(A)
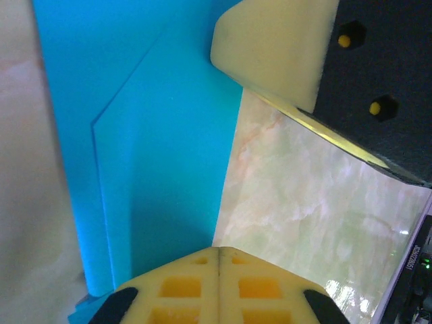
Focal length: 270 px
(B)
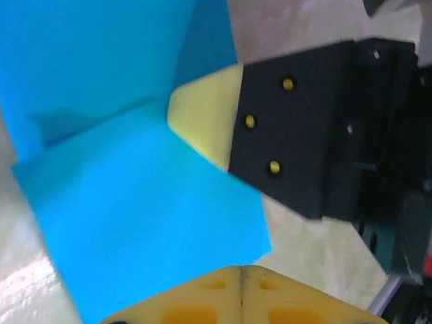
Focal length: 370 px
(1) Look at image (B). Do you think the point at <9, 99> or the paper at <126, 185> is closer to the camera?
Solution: the point at <9, 99>
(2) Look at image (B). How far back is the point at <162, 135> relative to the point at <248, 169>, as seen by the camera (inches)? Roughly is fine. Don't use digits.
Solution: one inch
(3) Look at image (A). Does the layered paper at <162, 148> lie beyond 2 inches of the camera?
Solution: yep
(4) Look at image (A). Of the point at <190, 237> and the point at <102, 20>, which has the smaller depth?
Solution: the point at <102, 20>
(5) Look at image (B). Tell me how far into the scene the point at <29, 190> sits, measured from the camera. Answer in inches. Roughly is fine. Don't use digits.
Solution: five inches
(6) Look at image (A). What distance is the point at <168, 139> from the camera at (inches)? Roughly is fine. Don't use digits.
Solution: three inches
